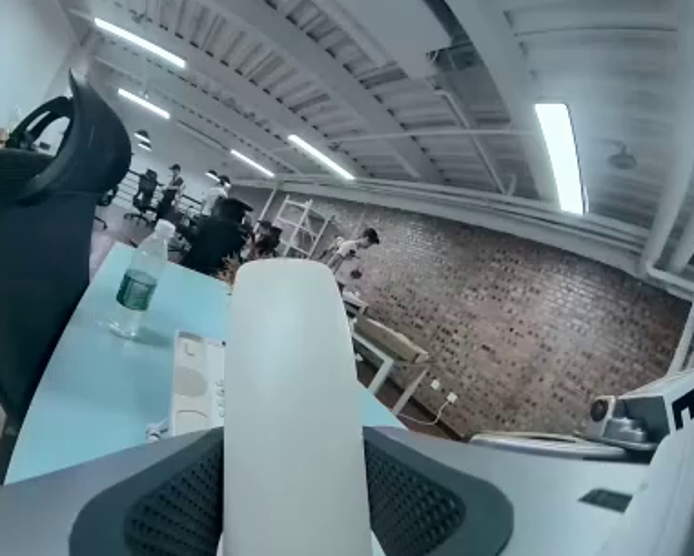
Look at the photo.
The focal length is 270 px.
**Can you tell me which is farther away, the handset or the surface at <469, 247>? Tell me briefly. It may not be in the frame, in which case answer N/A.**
The surface at <469, 247> is further.

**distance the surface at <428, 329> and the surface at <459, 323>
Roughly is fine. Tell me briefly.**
roughly 0.4 meters

